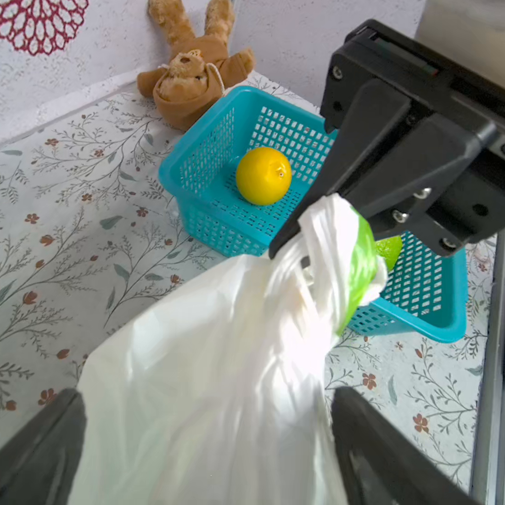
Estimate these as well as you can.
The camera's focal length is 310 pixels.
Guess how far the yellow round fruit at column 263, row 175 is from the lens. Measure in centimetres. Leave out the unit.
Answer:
44.0
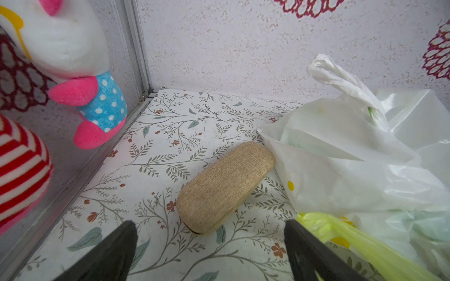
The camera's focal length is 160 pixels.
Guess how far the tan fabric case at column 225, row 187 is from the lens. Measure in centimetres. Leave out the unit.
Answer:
18.2
